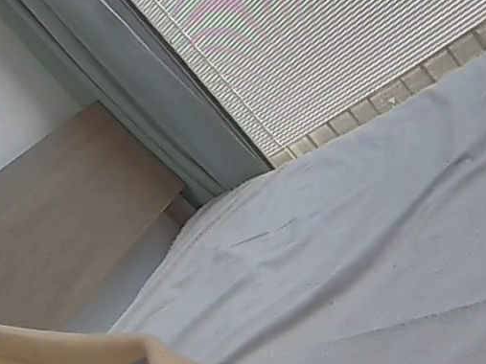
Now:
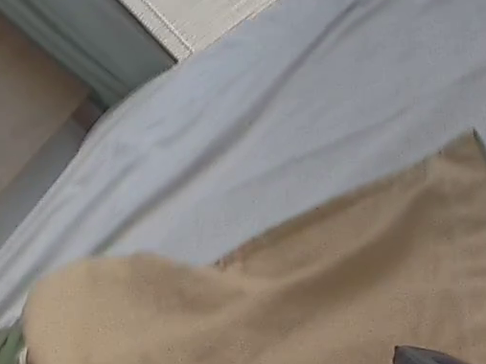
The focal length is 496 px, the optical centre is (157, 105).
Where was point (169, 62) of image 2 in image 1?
[261, 165]
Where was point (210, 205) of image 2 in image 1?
[331, 346]
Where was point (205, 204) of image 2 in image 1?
[326, 344]
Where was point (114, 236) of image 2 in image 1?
[231, 357]
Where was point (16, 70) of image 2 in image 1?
[115, 163]
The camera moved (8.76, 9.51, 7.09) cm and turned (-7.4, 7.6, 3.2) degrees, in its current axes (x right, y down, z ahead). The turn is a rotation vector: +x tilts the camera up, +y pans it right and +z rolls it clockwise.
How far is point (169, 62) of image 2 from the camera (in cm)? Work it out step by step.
In image 1: (261, 165)
Lens distortion: small
Corrected for the turn = (261, 165) rotated by (7.4, -7.6, -3.2) degrees = (195, 96)
Shift in y = 96 - 62 = 34 px
Pixels from centre = 96 - 105 = -9 px
Depth = (focal length * move down - pixels from centre * move ahead) / shift = (496 * 9.51 - (-9) * 7.09) / 34 = (4716.96 - (-63.81)) / 34 = 4780.77 / 34 = 140.6 cm
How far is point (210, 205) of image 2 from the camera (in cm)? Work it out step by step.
In image 1: (331, 346)
Lens distortion: too large to triangulate
Depth ≈ 50.4 cm
